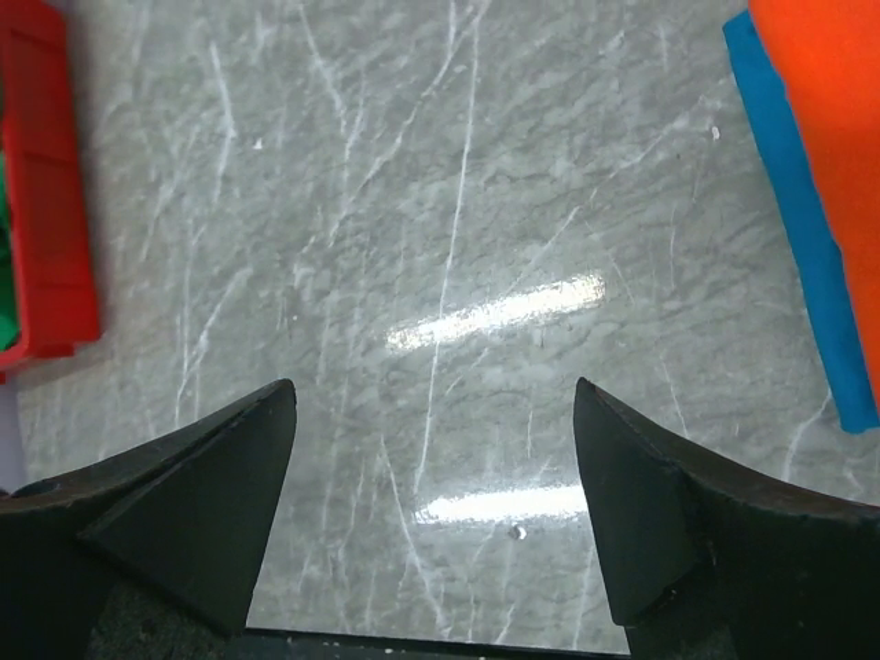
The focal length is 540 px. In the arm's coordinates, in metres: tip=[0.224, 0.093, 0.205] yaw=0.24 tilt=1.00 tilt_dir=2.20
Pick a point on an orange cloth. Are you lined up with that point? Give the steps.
Orange cloth: at (820, 41)
Spot straight below the gripper: (616, 362)
Error right in the image: about 0.100 m
Error up in the image: about 0.148 m
Image right, in the arm's axes = (cos(yaw), sin(yaw)) = (cos(0.24), sin(0.24)) = (0.971, 0.238)
Image up, in the arm's axes = (-sin(yaw), cos(yaw)) = (-0.238, 0.971)
Move = error right * image right + error up * image up = 0.100 * (0.971, 0.238) + 0.148 * (-0.238, 0.971) = (0.062, 0.168) m
New position = tip + move = (0.224, 0.093) + (0.062, 0.168) = (0.286, 0.261) m
Distance to move = sqrt(0.062^2 + 0.168^2) = 0.179 m
Lined up (within 0.02 m)? 0.179 >= 0.02, so no
